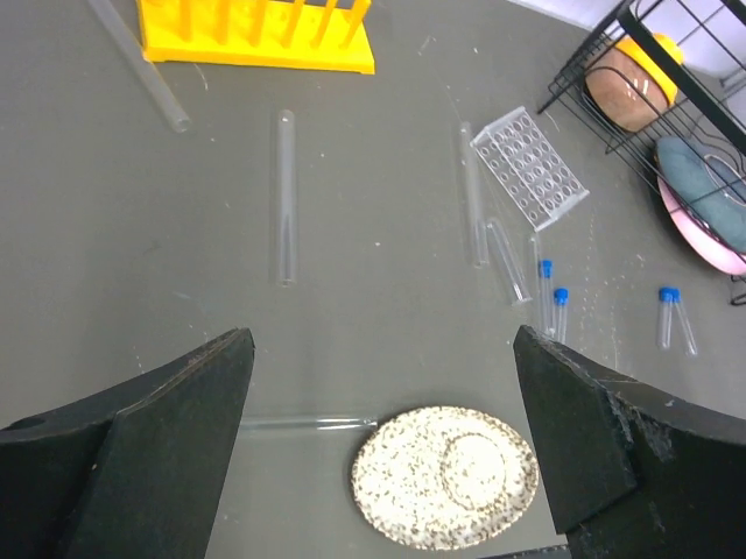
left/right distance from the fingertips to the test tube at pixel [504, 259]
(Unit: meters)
right 0.13 meters
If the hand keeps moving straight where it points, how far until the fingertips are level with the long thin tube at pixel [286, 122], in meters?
~0.33 meters
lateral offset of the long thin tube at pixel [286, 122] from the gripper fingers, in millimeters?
left 97 millimeters
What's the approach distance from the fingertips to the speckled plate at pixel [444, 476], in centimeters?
~4 centimeters
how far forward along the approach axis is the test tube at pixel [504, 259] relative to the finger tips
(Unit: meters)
~0.26 meters
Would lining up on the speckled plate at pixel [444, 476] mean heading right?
yes
